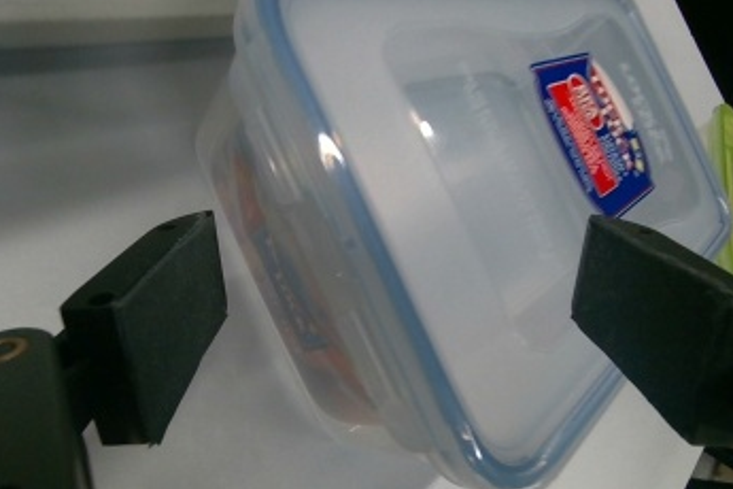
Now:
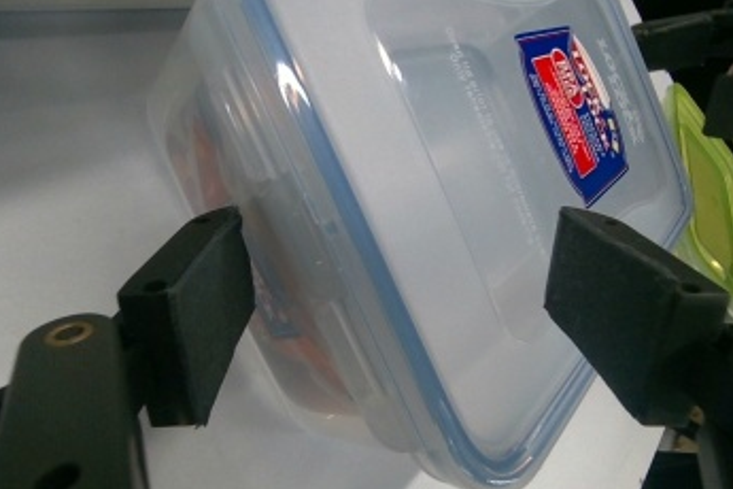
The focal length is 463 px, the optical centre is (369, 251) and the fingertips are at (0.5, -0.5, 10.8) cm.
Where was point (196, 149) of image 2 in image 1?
[237, 177]
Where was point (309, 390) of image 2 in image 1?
[337, 399]
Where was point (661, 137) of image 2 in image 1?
[695, 156]
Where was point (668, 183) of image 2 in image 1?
[702, 202]
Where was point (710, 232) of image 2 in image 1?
out of view
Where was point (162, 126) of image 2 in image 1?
[208, 158]
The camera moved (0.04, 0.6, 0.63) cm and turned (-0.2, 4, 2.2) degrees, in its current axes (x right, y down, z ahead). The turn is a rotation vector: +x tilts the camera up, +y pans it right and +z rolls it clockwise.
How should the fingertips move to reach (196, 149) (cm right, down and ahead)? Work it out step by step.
Match in image 1: (237, 177)
Lens distortion: small
Without the rotation = (237, 177) rotated by (0.2, -4, -2.2) degrees = (198, 179)
Shift in y = 179 − 149 = 30 px
Pixels from centre = 179 − 251 = -72 px
Depth = (focal length × move down − pixels from centre × move ahead) / shift = (463 × 0.6 − (-72) × 0.63) / 30 = (277.8 − (-45.36)) / 30 = 323.16 / 30 = 10.8 cm
Right of the camera = (x − centre x) × depth / focal length = (196 − 369) × 10.8 / 463 = -4.0 cm
Down from the camera = (y − centre y) × depth / focal length = (149 − 251) × 10.8 / 463 = -2.4 cm
From the fingertips = (right, down, depth) − fingertips = (-4.0, -2.4, 10.8) − (0.5, -0.5, 10.8) = (-4.5, -1.9, 0.0) cm
Would closing now pinch that exact spot? no
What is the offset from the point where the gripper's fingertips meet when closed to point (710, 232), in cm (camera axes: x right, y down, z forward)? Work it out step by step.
Match in image 1: out of view, so can't triangulate
Estimated depth ≈ 27.5 cm
Right of the camera ≈ 20.5 cm
Down from the camera ≈ -1.1 cm
From the fingertips = (right, down, depth) − fingertips = (20.5, -1.1, 27.5) − (0.5, -0.5, 10.8) = (20.0, -0.6, 16.7) cm
Would closing now pinch that exact spot? no
